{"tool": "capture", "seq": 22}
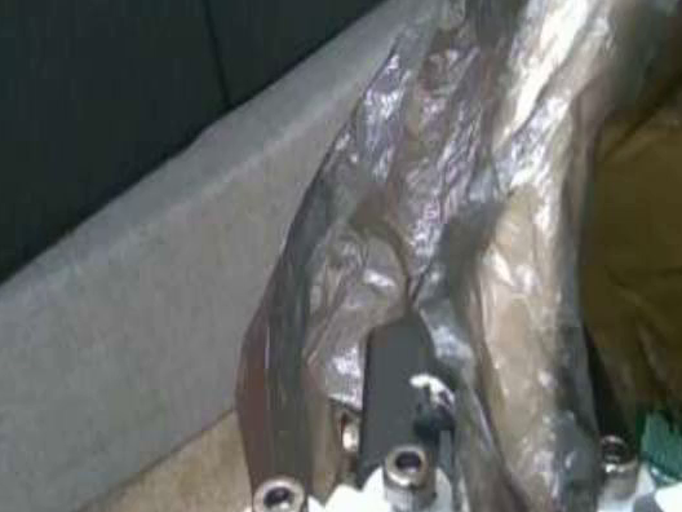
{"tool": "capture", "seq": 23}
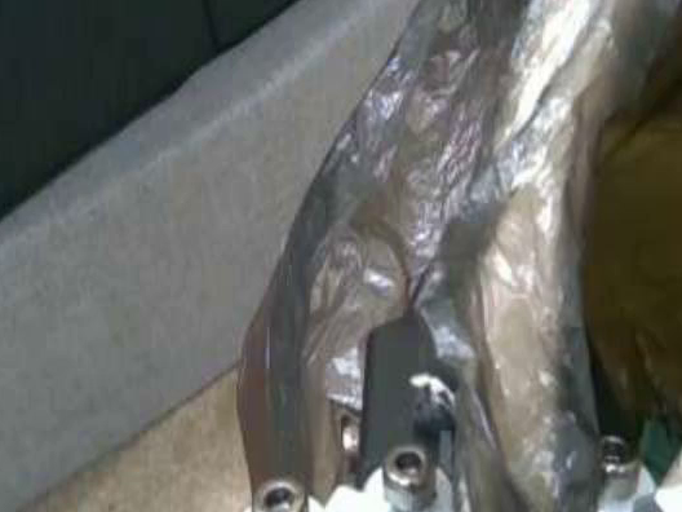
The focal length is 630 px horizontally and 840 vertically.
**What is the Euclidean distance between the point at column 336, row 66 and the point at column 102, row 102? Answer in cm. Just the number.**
16.3

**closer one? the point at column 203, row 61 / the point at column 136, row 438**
point at column 203, row 61

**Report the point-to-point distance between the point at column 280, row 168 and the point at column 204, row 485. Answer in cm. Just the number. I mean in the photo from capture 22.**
20.0

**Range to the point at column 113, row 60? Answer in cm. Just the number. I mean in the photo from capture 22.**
37.1

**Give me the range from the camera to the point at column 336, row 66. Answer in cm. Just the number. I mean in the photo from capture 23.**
46.3

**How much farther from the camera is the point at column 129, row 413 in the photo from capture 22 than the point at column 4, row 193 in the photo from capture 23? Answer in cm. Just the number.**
10.6

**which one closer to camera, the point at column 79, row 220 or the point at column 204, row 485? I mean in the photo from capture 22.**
point at column 79, row 220

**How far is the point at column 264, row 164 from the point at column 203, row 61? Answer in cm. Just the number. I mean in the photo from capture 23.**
6.5

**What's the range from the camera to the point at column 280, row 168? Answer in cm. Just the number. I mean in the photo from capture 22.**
45.6

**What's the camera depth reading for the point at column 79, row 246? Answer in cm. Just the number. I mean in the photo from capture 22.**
39.2

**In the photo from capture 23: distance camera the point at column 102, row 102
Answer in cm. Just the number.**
37.9

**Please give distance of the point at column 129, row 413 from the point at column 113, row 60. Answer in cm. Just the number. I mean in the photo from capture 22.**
19.4

